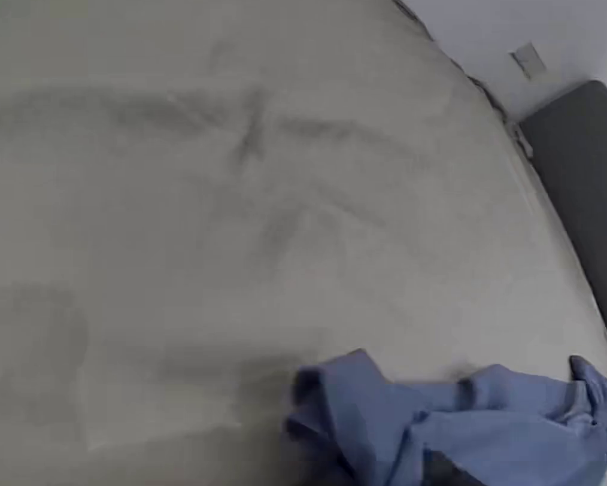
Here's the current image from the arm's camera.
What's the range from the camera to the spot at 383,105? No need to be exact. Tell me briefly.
The camera is separated from the spot at 383,105 by 0.30 metres.
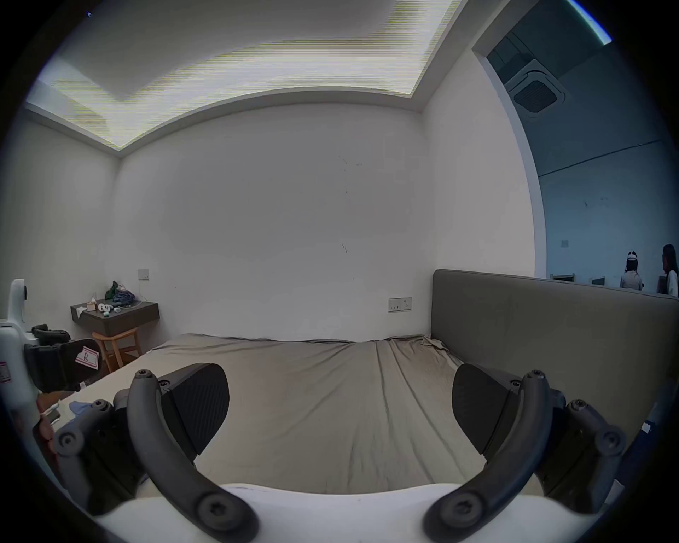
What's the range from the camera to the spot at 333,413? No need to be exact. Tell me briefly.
The camera is separated from the spot at 333,413 by 0.65 metres.
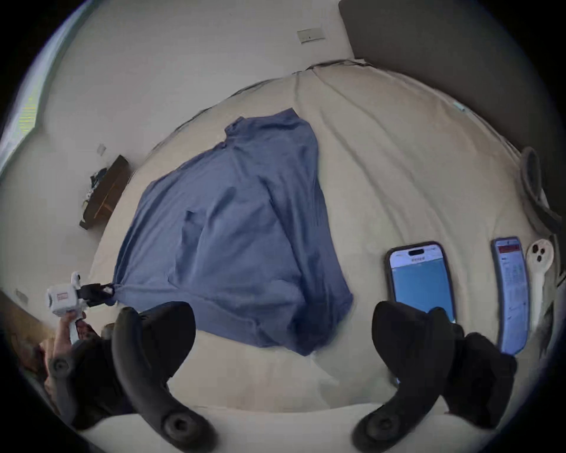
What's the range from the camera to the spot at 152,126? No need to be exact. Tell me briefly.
The camera is separated from the spot at 152,126 by 1.00 metres.
